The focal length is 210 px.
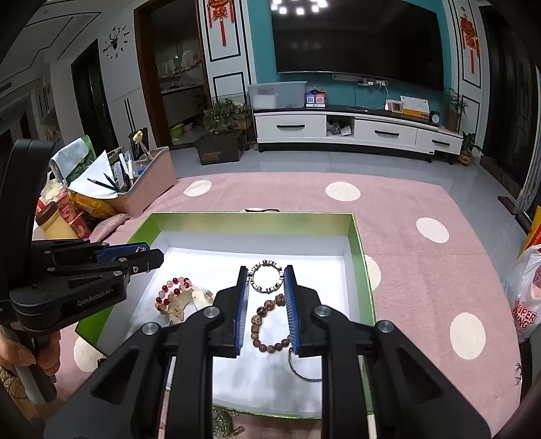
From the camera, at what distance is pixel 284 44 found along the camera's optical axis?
53.42 inches

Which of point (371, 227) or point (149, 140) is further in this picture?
point (149, 140)

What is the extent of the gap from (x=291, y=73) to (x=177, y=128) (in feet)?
6.702

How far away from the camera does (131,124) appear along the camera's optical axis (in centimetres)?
215.8

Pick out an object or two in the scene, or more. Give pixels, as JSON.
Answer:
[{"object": "black-and-white bracelet", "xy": [266, 277]}]

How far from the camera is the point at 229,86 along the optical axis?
1726 millimetres

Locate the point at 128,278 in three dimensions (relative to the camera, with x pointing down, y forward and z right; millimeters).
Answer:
(43, 123, -102)

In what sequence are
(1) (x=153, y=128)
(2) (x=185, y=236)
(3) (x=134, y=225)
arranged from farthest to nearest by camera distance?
(1) (x=153, y=128)
(3) (x=134, y=225)
(2) (x=185, y=236)

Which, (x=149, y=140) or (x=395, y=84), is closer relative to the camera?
(x=395, y=84)

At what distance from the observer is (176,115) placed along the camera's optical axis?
2727 millimetres

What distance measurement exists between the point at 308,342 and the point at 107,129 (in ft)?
13.001

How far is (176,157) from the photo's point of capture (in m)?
2.100

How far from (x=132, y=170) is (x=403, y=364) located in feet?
1.739

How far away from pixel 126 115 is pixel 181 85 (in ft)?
5.525

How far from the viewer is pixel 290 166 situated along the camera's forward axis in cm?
155.7

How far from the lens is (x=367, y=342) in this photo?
0.199 ft

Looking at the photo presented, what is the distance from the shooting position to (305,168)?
59.50 inches

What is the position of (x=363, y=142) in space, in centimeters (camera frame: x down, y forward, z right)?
(-65.8, 156.5, 82.2)
